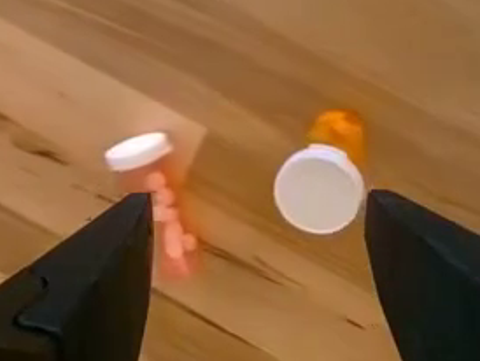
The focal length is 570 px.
Of the salmon bottle near (x=139, y=156) and the white cap near (x=317, y=184), the shallower in depth is the white cap.
The span of the white cap near (x=317, y=184) from edge to edge is three centimetres.
